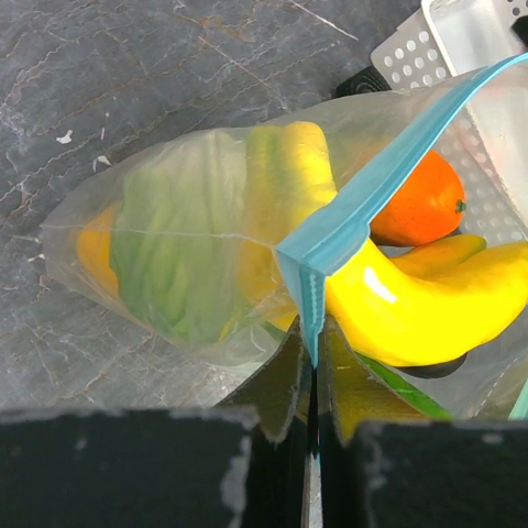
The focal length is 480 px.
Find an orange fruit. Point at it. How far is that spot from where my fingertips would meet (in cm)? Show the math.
Where the fingertips would meet: at (316, 325), depth ≈ 14.9 cm
Orange fruit: at (419, 217), depth ≈ 21.8 cm
Ahead = object depth − fingertip depth = 21.8 − 14.9 = 6.9 cm
Right of the fingertips ≈ 4.7 cm
Down from the fingertips ≈ -4.1 cm
Straight-line distance = √(ahead² + right² + down²) = √(6.9² + 4.7² + (-4.1)²) = 9.3 cm
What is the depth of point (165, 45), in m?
0.332
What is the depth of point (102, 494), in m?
0.030
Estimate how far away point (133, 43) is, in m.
0.321
